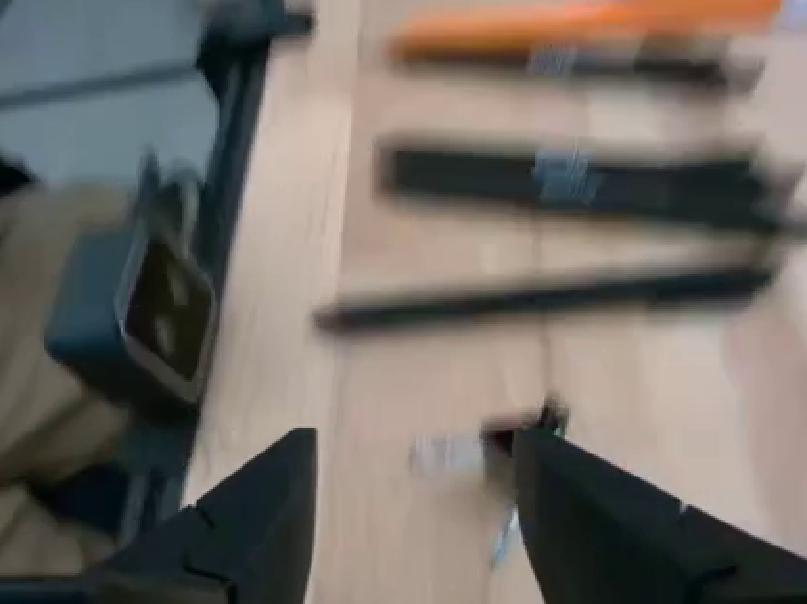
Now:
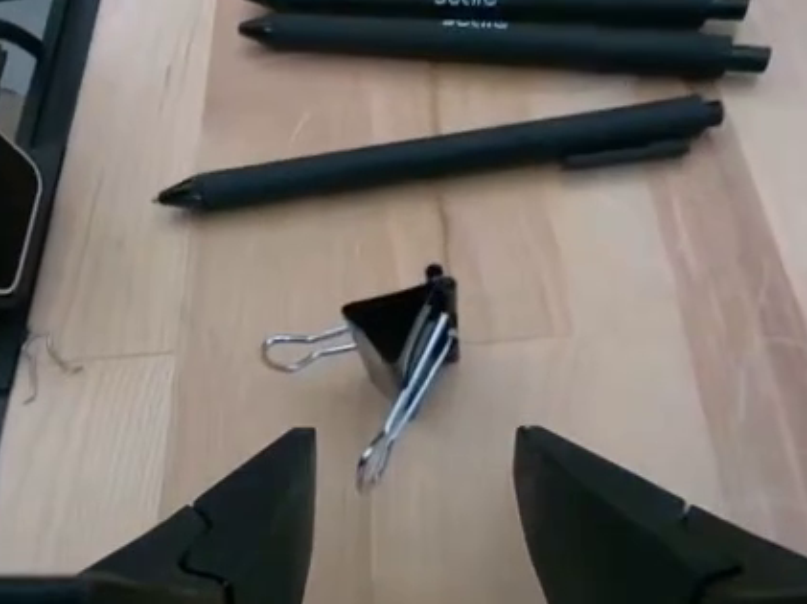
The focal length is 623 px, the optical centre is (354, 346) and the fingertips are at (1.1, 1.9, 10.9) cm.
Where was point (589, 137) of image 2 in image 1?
[668, 285]
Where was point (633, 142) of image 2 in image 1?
[706, 288]
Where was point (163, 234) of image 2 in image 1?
[312, 348]
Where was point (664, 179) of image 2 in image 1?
[734, 316]
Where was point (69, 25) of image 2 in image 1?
[228, 166]
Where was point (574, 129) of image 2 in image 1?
[658, 274]
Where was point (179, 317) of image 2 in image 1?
[327, 419]
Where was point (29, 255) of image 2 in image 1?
[206, 362]
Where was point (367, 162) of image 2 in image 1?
[483, 296]
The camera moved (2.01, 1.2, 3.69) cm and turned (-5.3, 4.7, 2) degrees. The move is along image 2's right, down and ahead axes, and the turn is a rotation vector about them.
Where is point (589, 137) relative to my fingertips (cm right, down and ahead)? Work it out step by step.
In image 1: (668, 285)
Lens distortion: small
With the camera's turn undone = (668, 285) rotated by (5.3, -4.7, -2) degrees = (607, 220)
Disparity in y = 220 − 137 = 83 px
Pixels from centre = 220 − 346 = -126 px
Depth = (focal length × move down − pixels from centre × move ahead) ÷ disparity = (623 × 1.2 − (-126) × 3.69) ÷ 83 = (747.6 − (-464.94)) ÷ 83 = 1212.54 ÷ 83 = 14.6 cm
Right of the camera = (x − centre x) × depth ÷ focal length = (589 − 354) × 14.6 ÷ 623 = 5.5 cm
Down from the camera = (y − centre y) × depth ÷ focal length = (137 − 346) × 14.6 ÷ 623 = -4.9 cm
Offset = (right, down, depth) − fingertips = (5.5, -4.9, 14.6) − (1.1, 1.9, 10.9) = (4.4, -6.8, 3.7) cm
Between the fingers? no
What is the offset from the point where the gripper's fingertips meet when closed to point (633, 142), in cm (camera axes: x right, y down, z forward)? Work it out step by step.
In image 1: (706, 288)
Lens distortion: small
With the camera's turn undone = (706, 288) rotated by (5.3, -4.7, -2) degrees = (642, 222)
Disparity in y = 222 − 142 = 80 px
Pixels from centre = 222 − 346 = -124 px
Depth = (focal length × move down − pixels from centre × move ahead) ÷ disparity = (623 × 1.2 − (-124) × 3.69) ÷ 80 = (747.6 − (-457.56)) ÷ 80 = 1205.16 ÷ 80 = 15.1 cm
Right of the camera = (x − centre x) × depth ÷ focal length = (633 − 354) × 15.1 ÷ 623 = 6.8 cm
Down from the camera = (y − centre y) × depth ÷ focal length = (142 − 346) × 15.1 ÷ 623 = -4.9 cm
Offset = (right, down, depth) − fingertips = (6.8, -4.9, 15.1) − (1.1, 1.9, 10.9) = (5.7, -6.8, 4.2) cm
Between the fingers? no
